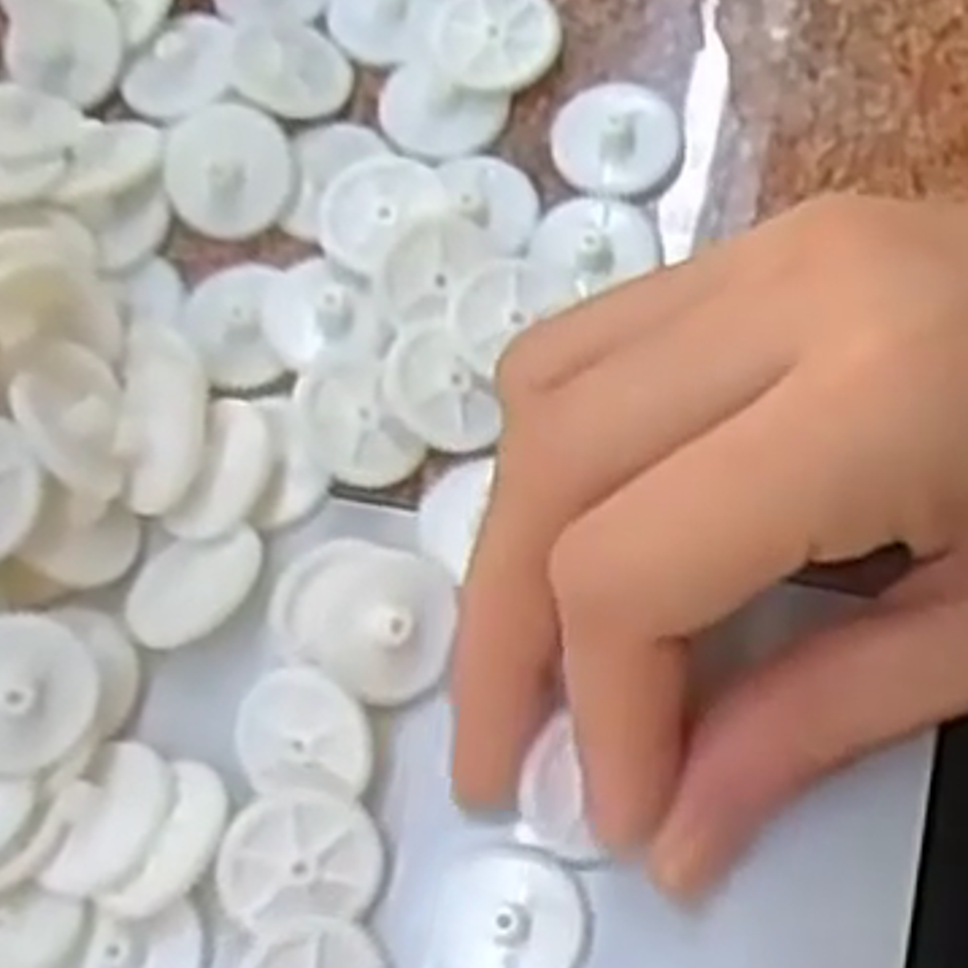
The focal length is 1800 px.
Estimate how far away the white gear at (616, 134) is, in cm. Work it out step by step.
Edges: (549, 141), (681, 141)
True size ≈ 2.2 cm
Size in pixels = 681 - 549 = 132 px
Depth = focal length · true size / size in pixels = 1800 · 2.2 / 132 = 30.0 cm
